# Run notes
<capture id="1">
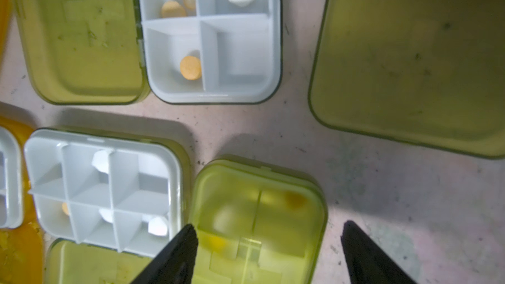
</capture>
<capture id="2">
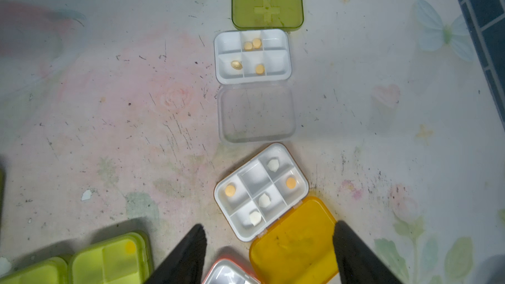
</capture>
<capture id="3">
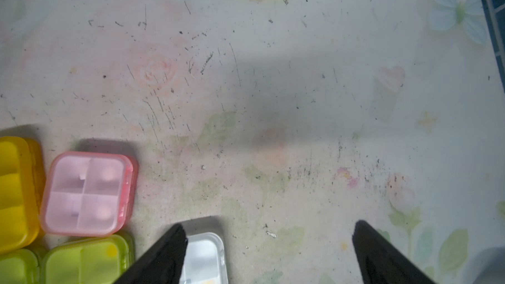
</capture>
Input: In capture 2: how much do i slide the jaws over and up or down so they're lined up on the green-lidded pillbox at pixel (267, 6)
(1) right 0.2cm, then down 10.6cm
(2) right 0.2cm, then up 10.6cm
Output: (2)
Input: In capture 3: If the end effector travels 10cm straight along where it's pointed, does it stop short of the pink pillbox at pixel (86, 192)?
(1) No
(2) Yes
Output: (1)
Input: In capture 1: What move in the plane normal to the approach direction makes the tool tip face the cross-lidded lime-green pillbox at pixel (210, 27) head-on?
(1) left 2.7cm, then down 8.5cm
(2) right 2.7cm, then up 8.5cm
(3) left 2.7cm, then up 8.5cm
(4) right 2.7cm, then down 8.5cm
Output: (3)
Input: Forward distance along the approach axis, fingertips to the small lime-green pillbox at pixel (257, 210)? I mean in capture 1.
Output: 0.7cm.
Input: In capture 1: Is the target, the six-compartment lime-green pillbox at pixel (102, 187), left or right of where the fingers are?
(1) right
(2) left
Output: (2)
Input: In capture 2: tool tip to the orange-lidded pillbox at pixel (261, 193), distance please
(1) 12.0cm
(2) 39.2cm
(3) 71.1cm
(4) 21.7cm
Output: (1)
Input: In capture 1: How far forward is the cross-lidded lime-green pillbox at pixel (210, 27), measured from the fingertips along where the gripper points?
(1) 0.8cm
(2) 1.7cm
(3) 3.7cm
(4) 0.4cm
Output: (3)
